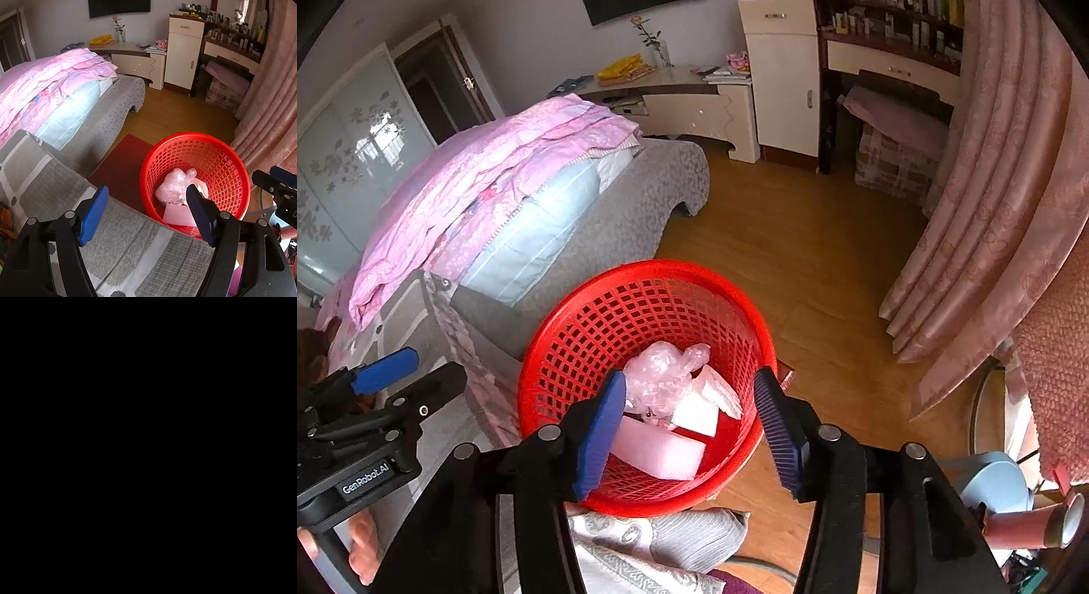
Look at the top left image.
Q1. Of the two, the spot at pixel (70, 221) and the dark red mat at (121, 165), which is closest to the camera?
A1. spot at pixel (70, 221)

Q2. Tell me the distance between the camera and the grey patterned cover at (124, 240). In cm, please. Leave out the unit.
A2. 12.8

Q3. In this image, which is closer: the spot at pixel (37, 116) or the spot at pixel (168, 263)?
A3. spot at pixel (168, 263)

